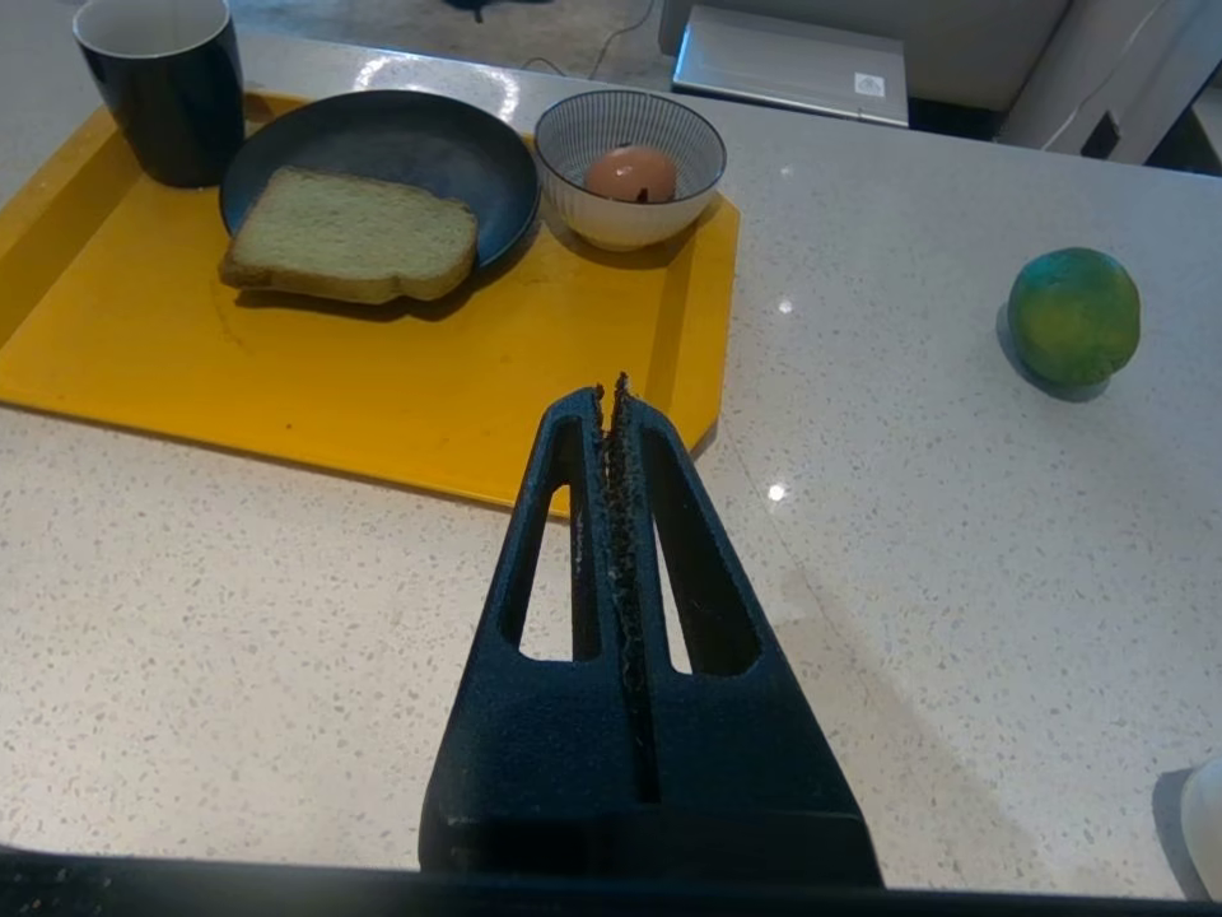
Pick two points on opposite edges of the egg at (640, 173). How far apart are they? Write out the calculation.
Real size ~ 5.5 cm
Endpoints: (587, 171), (676, 176)
Apparent size = sqrt((676 - 587)**2 + (176 - 171)**2) = 89 px
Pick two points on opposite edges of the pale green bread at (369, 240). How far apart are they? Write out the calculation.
Real size ~ 13.5 cm
Endpoints: (244, 224), (473, 254)
Apparent size = sqrt((473 - 244)**2 + (254 - 224)**2) = 231 px
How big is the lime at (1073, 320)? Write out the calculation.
Real size ~ 7.6 cm
Endpoints: (1073, 248), (1073, 386)
Apparent size = 386 - 248 = 138 px
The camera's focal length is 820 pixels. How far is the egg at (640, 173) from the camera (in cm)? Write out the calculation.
Depth = focal length * real size / apparent size = 820 * 5.5 / 89 = 50.7 cm
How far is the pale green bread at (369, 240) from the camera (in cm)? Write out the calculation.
Depth = focal length * real size / apparent size = 820 * 13.5 / 231 = 47.9 cm
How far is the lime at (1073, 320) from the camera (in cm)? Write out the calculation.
Depth = focal length * real size / apparent size = 820 * 7.6 / 138 = 45.2 cm
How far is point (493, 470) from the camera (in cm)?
41.6
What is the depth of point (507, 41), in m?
2.164
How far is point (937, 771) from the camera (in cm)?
34.3
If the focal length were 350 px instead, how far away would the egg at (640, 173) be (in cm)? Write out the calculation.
Depth = focal length * real size / apparent size = 350 * 5.5 / 89 = 21.6 cm
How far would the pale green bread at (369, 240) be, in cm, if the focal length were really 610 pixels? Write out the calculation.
Depth = focal length * real size / apparent size = 610 * 13.5 / 231 = 35.6 cm
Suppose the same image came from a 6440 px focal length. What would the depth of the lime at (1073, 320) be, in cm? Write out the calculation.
Depth = focal length * real size / apparent size = 6440 * 7.6 / 138 = 354.7 cm
